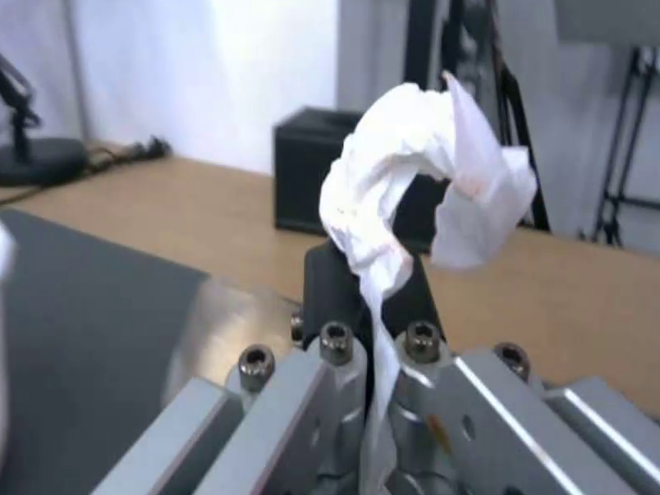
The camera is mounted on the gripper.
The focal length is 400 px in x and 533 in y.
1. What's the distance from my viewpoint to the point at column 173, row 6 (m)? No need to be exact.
0.64 m
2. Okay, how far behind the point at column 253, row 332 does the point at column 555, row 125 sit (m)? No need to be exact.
2.18 m
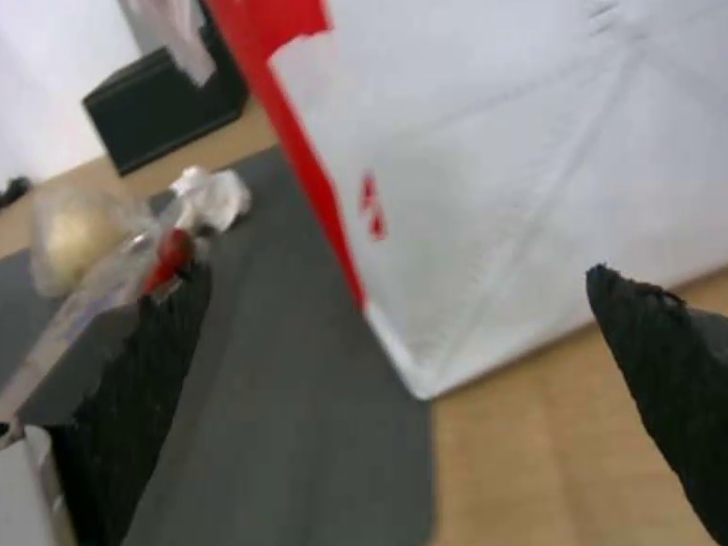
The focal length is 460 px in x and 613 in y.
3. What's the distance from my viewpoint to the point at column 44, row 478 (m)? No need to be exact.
0.07 m
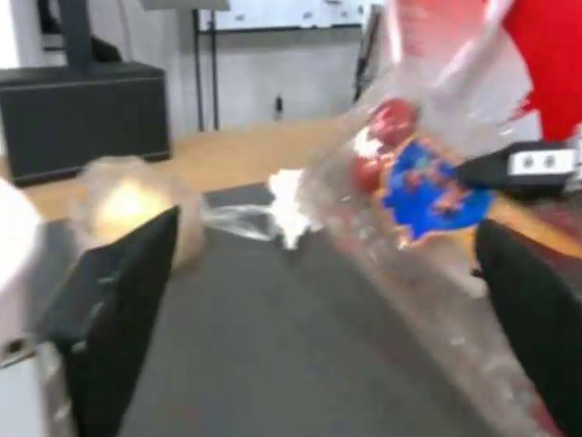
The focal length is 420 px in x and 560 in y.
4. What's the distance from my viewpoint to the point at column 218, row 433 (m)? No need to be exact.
0.21 m
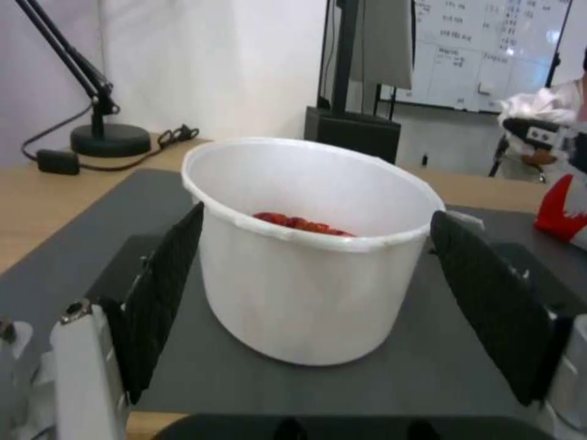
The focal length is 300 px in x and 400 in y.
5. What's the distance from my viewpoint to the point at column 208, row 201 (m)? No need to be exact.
0.19 m
